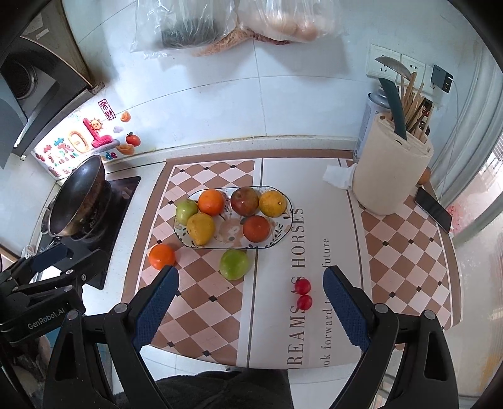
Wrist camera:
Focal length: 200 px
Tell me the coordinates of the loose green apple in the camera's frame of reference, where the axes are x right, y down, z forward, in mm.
(-29, 94, 353)
